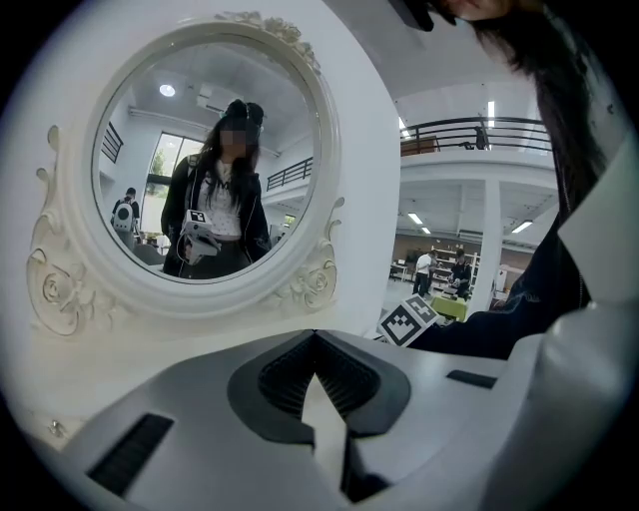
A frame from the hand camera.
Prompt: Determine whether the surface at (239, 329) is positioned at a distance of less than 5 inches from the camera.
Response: no

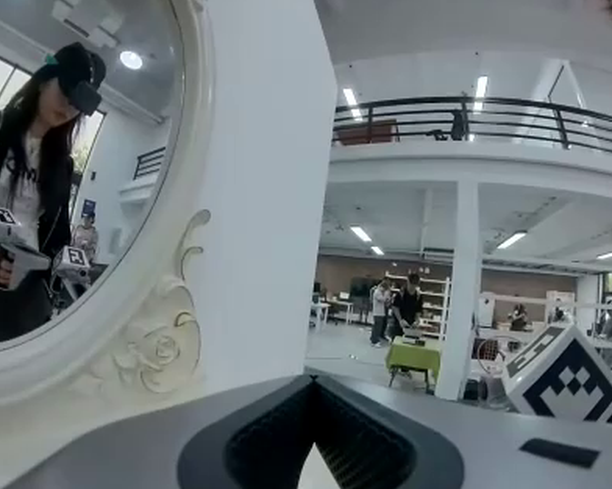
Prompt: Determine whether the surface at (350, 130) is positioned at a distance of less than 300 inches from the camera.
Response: yes

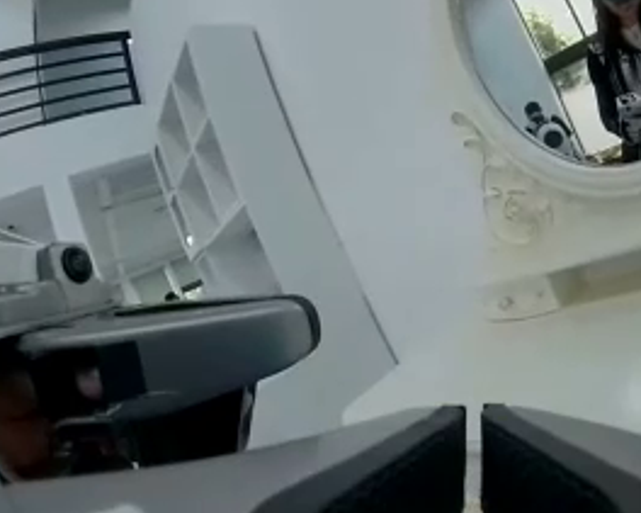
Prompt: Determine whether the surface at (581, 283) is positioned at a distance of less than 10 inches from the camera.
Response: no

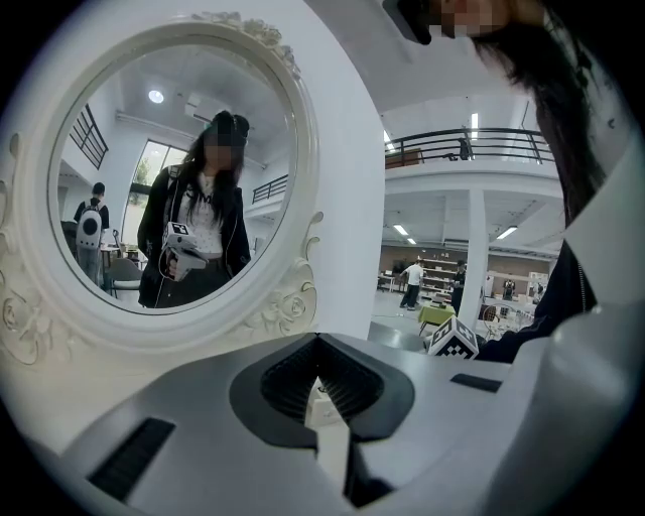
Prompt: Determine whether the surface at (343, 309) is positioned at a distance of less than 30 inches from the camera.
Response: yes

